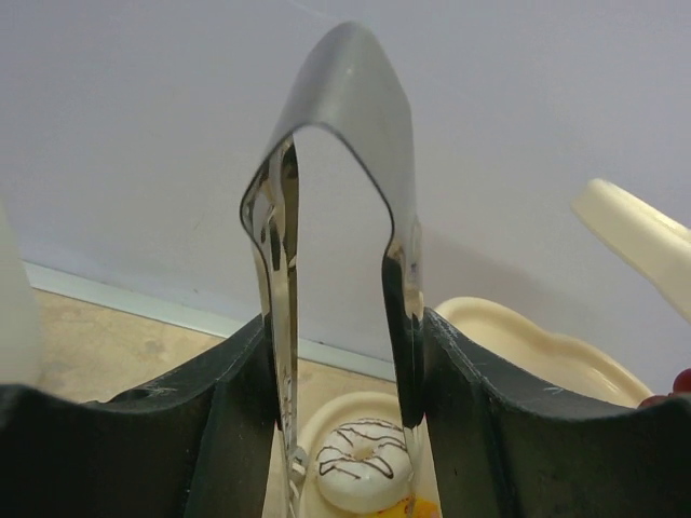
How much farther pixel (632, 104) is than pixel (522, 488) from the camera: 8.6 inches.
The distance between the lens and pixel (119, 499) is 2.0 inches.
The scene depth at pixel (178, 51) is 9.7 inches.
Between pixel (324, 290) and pixel (278, 97), the nearer to the camera turns out to be pixel (278, 97).
The z-distance from the camera to pixel (32, 159) is 11.1 inches.
